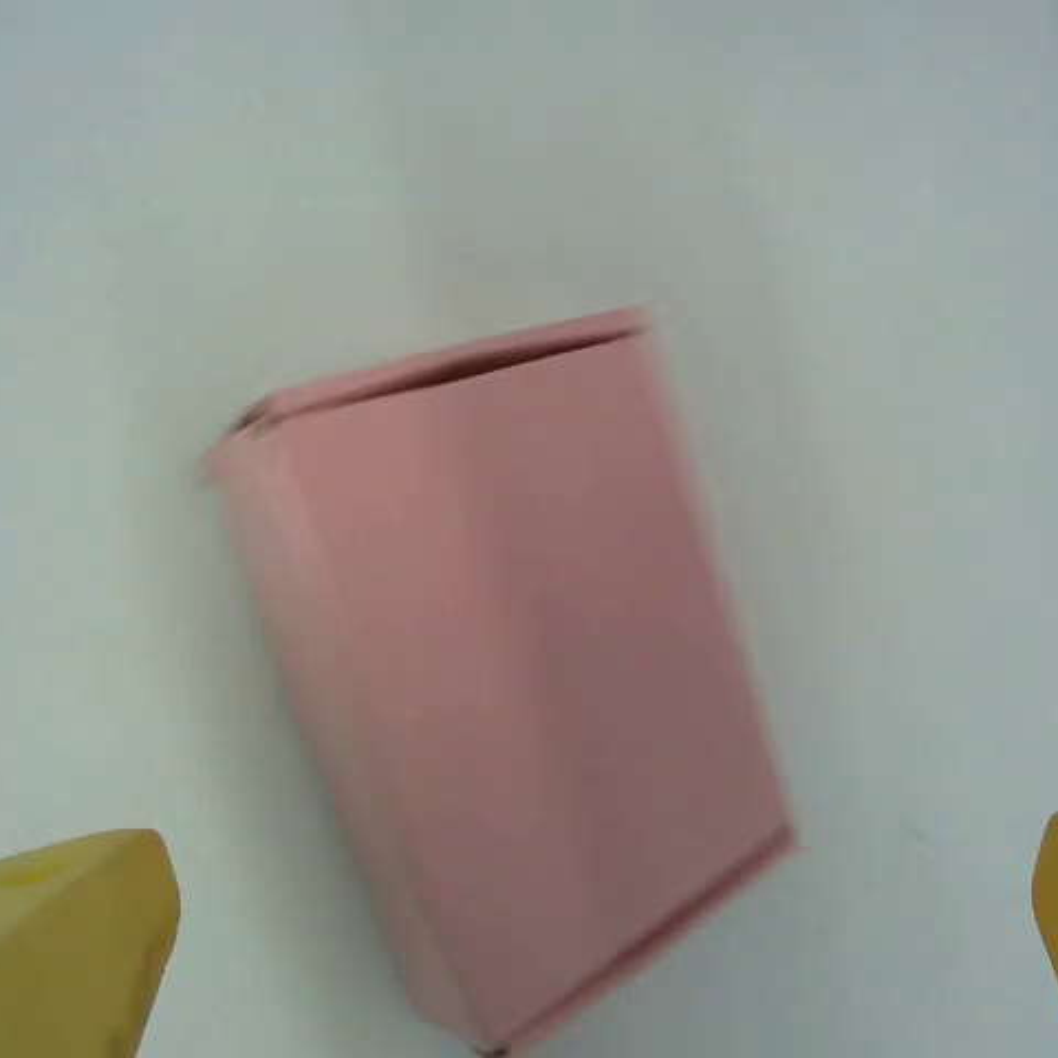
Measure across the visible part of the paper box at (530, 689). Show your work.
Physical size ≈ 15.4 cm
Endpoints: (413, 358), (629, 964)
Size in pixels = √((629 - 413)² + (964 - 358)²) = 643 px
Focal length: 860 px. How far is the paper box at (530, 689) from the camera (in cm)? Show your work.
Distance from the camera = focal length · physical size / size in pixels = 860 · 15.4 / 643 = 20.6 cm
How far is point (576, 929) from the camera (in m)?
0.20
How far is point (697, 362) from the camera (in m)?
0.29
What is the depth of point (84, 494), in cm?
18.9
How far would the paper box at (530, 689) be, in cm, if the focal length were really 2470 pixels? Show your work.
Distance from the camera = focal length · physical size / size in pixels = 2470 · 15.4 / 643 = 59.2 cm
